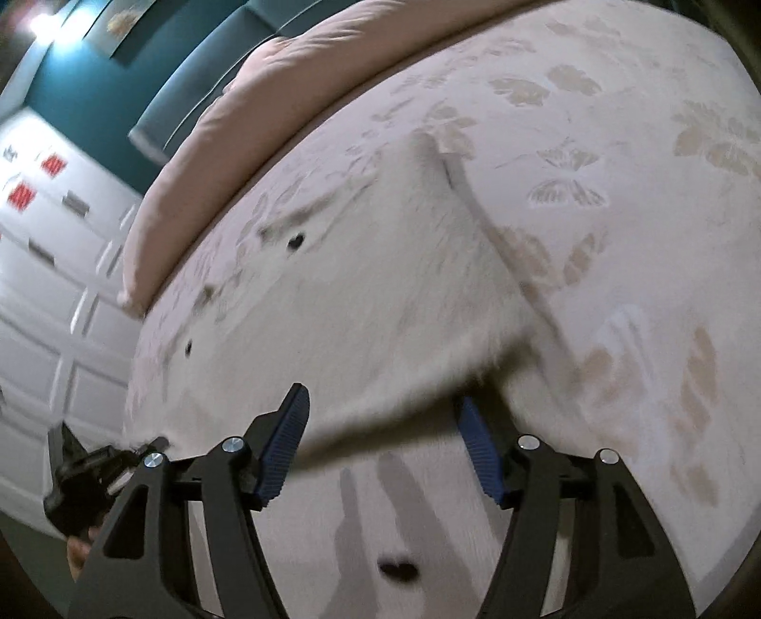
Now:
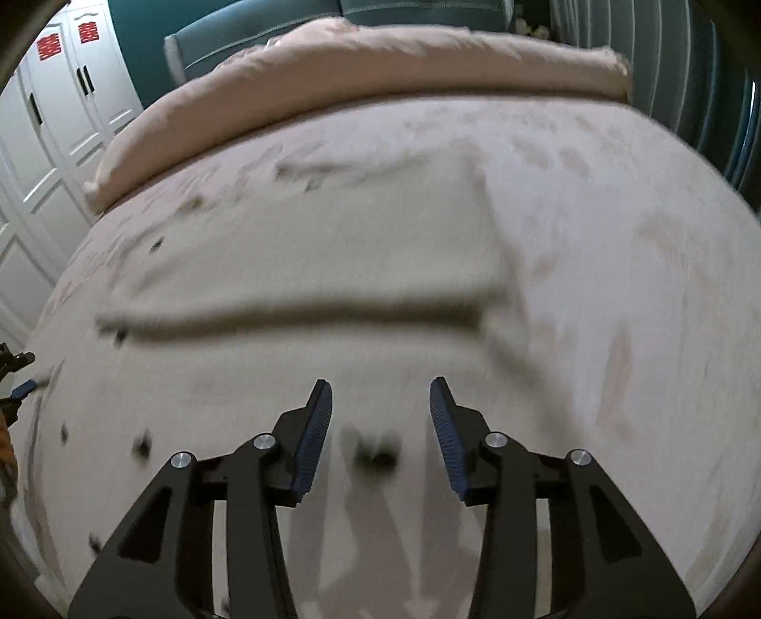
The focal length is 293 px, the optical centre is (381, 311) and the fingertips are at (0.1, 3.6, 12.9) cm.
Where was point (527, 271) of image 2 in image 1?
[555, 272]
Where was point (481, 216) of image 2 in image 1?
[466, 212]
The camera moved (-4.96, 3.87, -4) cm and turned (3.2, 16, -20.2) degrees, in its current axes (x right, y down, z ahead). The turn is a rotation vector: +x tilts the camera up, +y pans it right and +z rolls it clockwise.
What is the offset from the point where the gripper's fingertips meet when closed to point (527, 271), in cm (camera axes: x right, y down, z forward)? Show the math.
Match in image 1: (555, 272)
Lens distortion: large, but it mostly cancels out here
With the camera's turn undone = (555, 272) rotated by (-3.2, -16, 20.2) degrees = (459, 334)
Shift in x = 459 - 527 = -68 px
Pixels from centre = 459 - 381 = 78 px
Depth = (focal length * move right - pixels from centre * move ahead) / shift = (293 * (-4.96) - 78 * (-4)) / (-68) = (-1453.28 - (-312)) / (-68) = -1141.28 / (-68) = 16.8 cm
Right of the camera: about 9.3 cm
Down from the camera: about -2.5 cm
Offset = (right, down, depth) - fingertips = (9.3, -2.5, 16.8) - (0.1, 3.6, 12.9) = (9.2, -6.1, 3.9) cm
If I closed now, would that point be between the fingertips? no
